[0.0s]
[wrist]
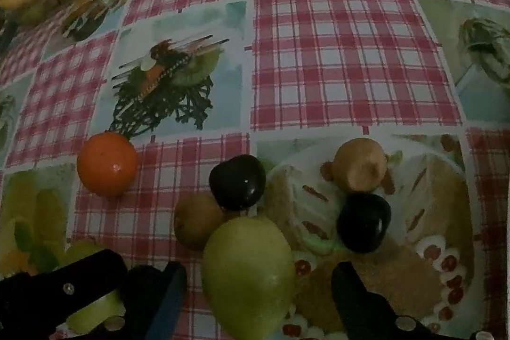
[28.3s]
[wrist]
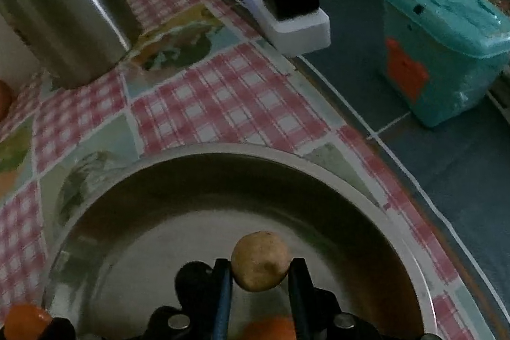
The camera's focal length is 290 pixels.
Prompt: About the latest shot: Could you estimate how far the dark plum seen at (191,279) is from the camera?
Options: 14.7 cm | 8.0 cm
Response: 14.7 cm

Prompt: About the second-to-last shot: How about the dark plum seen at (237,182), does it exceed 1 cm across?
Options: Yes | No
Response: Yes

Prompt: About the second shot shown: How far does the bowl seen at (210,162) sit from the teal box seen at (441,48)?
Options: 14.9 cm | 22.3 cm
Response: 14.9 cm

